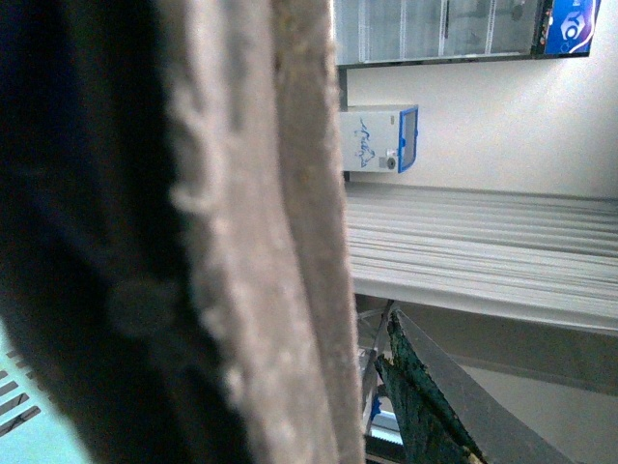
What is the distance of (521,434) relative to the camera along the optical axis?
6.2 centimetres

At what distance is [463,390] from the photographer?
70 millimetres

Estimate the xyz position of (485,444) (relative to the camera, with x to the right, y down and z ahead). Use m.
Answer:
(0.028, 0.033, 0.060)

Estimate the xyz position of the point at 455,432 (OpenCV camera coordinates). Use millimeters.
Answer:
(26, 34, 66)

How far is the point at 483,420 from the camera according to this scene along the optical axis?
0.211 ft

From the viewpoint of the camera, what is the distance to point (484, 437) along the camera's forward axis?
0.06 meters

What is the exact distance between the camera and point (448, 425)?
0.07 meters

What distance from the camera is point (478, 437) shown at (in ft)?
0.20

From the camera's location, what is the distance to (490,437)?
0.202ft

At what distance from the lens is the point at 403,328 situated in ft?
0.29

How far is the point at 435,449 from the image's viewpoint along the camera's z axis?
0.07m

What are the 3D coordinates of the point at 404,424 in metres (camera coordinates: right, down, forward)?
(0.022, 0.042, 0.087)
